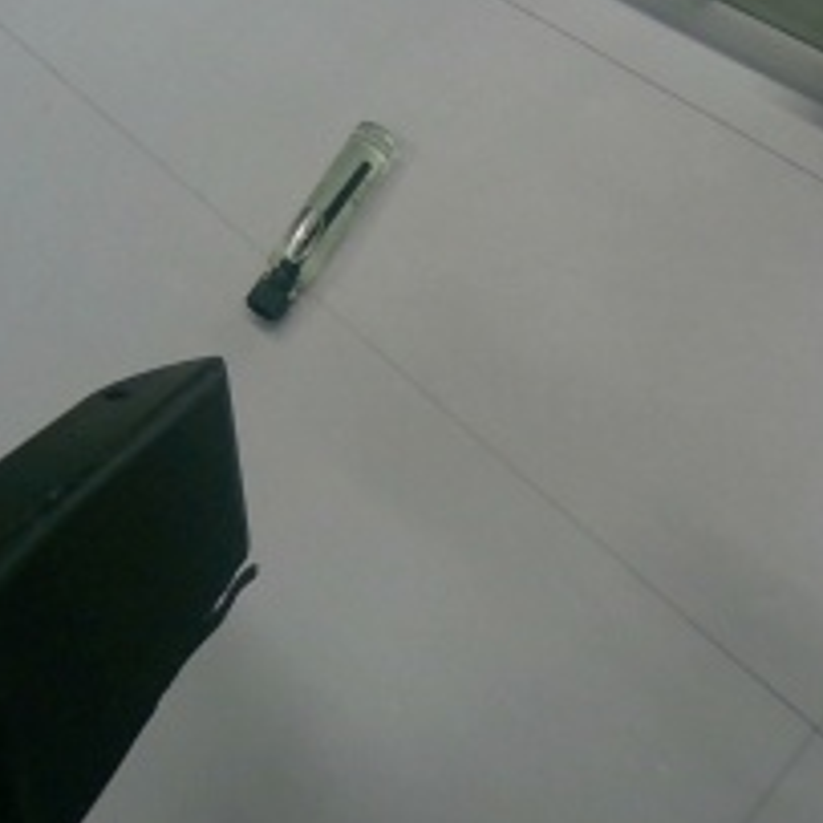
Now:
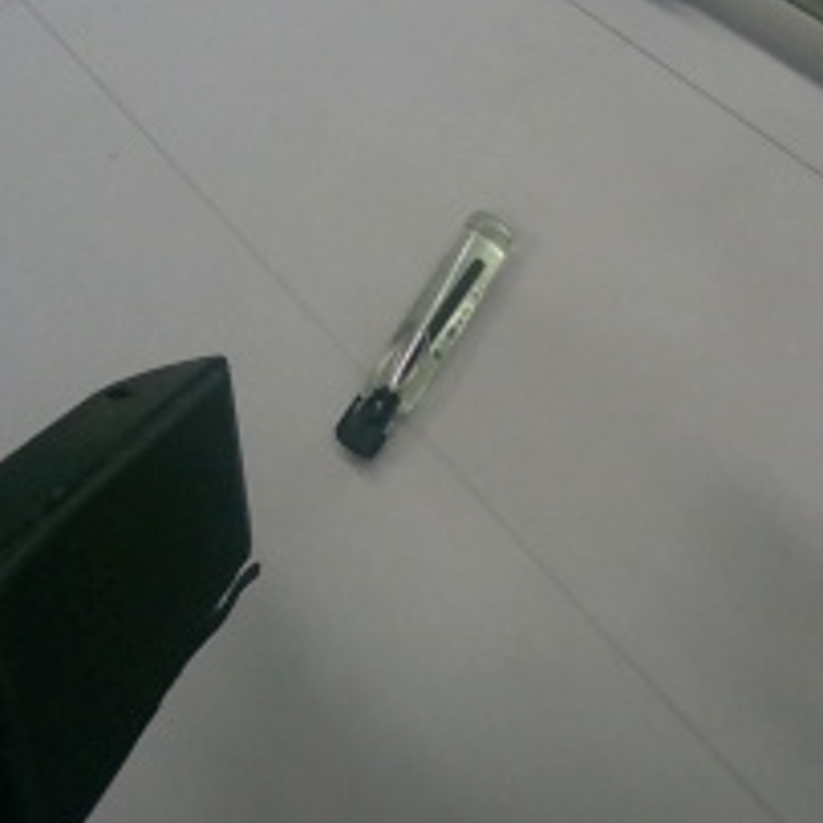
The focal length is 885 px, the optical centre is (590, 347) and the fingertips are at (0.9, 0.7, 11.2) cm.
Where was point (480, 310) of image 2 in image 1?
[368, 202]
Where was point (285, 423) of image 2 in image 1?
[204, 302]
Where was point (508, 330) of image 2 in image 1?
[392, 215]
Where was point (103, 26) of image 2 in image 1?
[33, 5]
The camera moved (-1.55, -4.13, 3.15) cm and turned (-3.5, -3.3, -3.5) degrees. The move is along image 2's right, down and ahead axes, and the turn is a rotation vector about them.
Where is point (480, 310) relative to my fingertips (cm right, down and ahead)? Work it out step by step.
Match in image 1: (368, 202)
Lens distortion: small
Corrected for the turn = (368, 202) rotated by (3.5, 3.3, 3.5) degrees = (430, 136)
Parallax in y = 136 - 310 = -174 px
Pixels from centre = 136 - 347 = -211 px
Depth = (focal length · move down - pixels from centre · move ahead) / parallax = (885 · (-4.13) - (-211) · 3.15) / (-174) = (-3655.05 - (-664.65)) / (-174) = -2990.4 / (-174) = 17.2 cm
Right of the camera = (x - centre x) · depth / focal length = (480 - 590) · 17.2 / 885 = -2.1 cm
Down from the camera = (y - centre y) · depth / focal length = (310 - 347) · 17.2 / 885 = -0.7 cm
From the fingertips = (right, down, depth) - fingertips = (-2.1, -0.7, 17.2) - (0.9, 0.7, 11.2) = (-3.0, -1.4, 6.0) cm
Would the fingertips close on that exact spot? no
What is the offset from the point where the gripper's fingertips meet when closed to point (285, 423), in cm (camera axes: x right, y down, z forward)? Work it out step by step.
Match in image 1: (204, 302)
Lens distortion: small
Corrected for the turn = (204, 302) rotated by (3.5, 3.3, 3.5) degrees = (266, 228)
Parallax in y = 228 - 423 = -195 px
Pixels from centre = 228 - 347 = -119 px
Depth = (focal length · move down - pixels from centre · move ahead) / parallax = (885 · (-4.13) - (-119) · 3.15) / (-195) = (-3655.05 - (-374.85)) / (-195) = -3280.2 / (-195) = 16.8 cm
Right of the camera = (x - centre x) · depth / focal length = (285 - 590) · 16.8 / 885 = -5.8 cm
Down from the camera = (y - centre y) · depth / focal length = (423 - 347) · 16.8 / 885 = 1.4 cm
From the fingertips = (right, down, depth) - fingertips = (-5.8, 1.4, 16.8) - (0.9, 0.7, 11.2) = (-6.7, 0.7, 5.6) cm
Would the fingertips close on that exact spot? no
